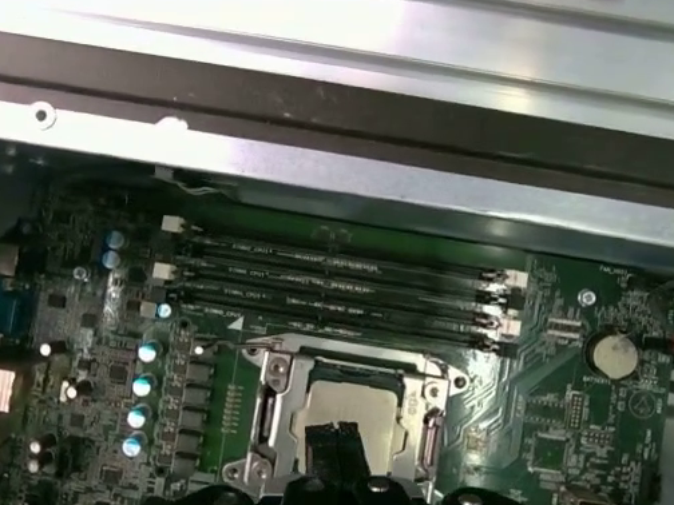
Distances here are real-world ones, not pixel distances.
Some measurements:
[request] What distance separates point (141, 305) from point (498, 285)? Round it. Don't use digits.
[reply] sixteen centimetres
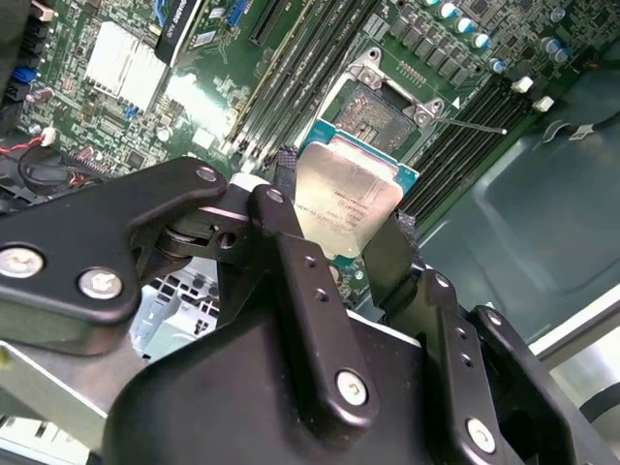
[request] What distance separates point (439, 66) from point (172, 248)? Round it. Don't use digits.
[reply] twenty-two centimetres
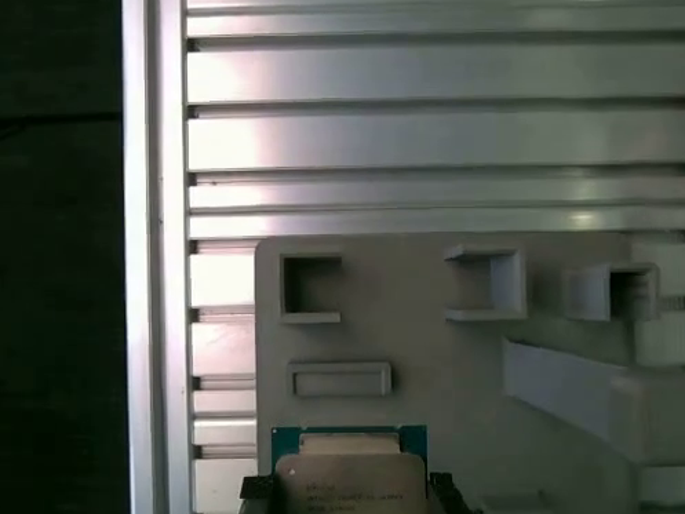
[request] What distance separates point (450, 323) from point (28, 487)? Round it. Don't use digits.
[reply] one hundred fourteen centimetres
